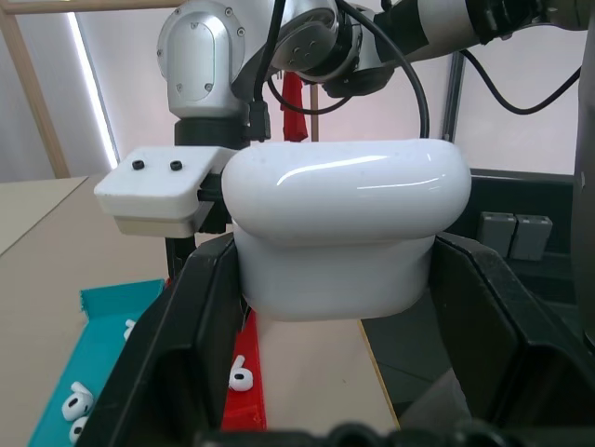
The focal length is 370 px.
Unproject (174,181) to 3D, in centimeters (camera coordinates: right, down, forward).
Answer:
(-5.5, -2.0, 16.3)

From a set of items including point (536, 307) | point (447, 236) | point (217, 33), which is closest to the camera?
point (536, 307)

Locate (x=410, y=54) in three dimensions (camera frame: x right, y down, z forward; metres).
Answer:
(0.096, -0.144, 0.305)

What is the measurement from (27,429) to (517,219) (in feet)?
2.510

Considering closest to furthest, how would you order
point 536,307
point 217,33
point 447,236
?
1. point 536,307
2. point 447,236
3. point 217,33

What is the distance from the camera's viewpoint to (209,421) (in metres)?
0.070

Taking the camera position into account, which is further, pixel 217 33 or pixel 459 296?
pixel 217 33

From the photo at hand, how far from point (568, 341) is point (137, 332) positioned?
0.238 feet

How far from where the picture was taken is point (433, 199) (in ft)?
0.236

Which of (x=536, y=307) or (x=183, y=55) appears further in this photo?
(x=183, y=55)

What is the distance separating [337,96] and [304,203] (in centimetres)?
30.0

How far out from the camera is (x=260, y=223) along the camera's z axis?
0.243 feet

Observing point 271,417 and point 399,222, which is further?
point 271,417

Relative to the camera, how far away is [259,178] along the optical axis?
0.073 metres

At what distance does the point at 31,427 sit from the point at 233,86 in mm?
240

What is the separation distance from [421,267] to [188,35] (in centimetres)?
19.8

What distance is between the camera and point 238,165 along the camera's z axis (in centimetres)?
7.7

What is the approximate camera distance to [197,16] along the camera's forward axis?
213 mm

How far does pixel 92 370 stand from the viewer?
256mm

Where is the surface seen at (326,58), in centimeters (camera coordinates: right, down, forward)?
(2.3, -12.8, 27.8)

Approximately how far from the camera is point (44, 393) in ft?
0.773

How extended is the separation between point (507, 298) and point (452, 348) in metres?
0.022

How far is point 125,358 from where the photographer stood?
0.199ft
